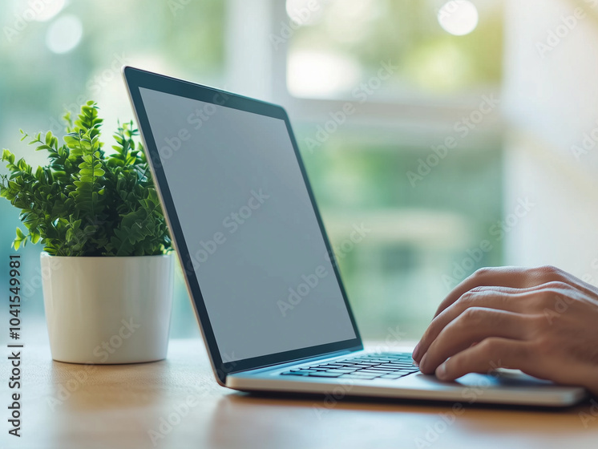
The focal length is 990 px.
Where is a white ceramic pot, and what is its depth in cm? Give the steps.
Location: (108, 307)
Endpoints: (44, 305), (171, 310)
Size in pixels = √((171 − 44)² + (310 − 305)²) = 127 px
True size ≈ 11.0 cm
Distance from the camera = focal length × true size / size in pixels = 990 × 11.0 / 127 = 85.7 cm
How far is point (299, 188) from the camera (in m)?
0.930
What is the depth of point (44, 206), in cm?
85.2
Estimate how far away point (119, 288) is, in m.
0.852
